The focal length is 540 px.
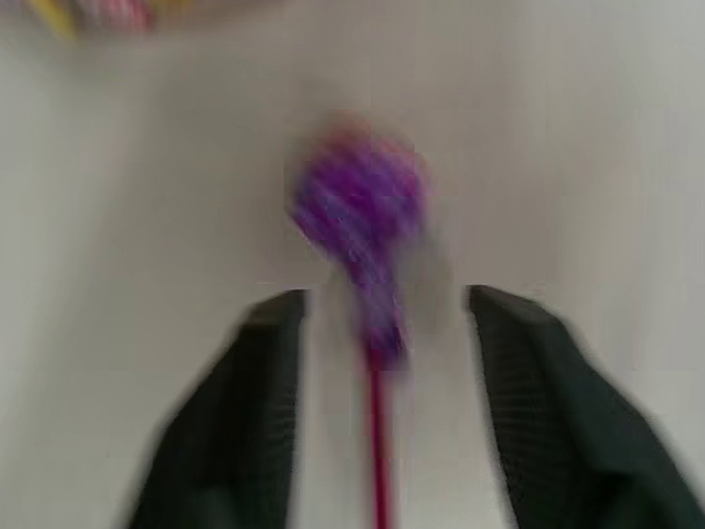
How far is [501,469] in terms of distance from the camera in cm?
8.4

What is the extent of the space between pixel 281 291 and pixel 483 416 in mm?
46

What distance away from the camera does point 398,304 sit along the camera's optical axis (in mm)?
109

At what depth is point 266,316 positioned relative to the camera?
0.083 m

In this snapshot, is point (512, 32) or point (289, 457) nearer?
point (289, 457)

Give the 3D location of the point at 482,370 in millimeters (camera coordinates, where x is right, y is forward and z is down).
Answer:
(22, 93, 18)

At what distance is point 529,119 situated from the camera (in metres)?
0.119

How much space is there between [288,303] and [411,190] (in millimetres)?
32

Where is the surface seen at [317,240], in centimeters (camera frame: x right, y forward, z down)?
(-0.6, 9.9, -0.4)

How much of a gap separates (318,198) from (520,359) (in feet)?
0.148

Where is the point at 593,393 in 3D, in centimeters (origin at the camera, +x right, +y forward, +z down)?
(3.0, 6.6, 1.6)

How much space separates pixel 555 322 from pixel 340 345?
0.044m

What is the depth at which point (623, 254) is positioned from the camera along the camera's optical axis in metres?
0.112

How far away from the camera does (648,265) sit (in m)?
0.111

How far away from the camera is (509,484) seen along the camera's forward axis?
3.18 inches

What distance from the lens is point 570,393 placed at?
6.6 centimetres

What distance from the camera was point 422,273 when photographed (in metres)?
0.111

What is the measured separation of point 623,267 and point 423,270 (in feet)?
0.138

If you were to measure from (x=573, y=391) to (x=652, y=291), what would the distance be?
0.056 meters
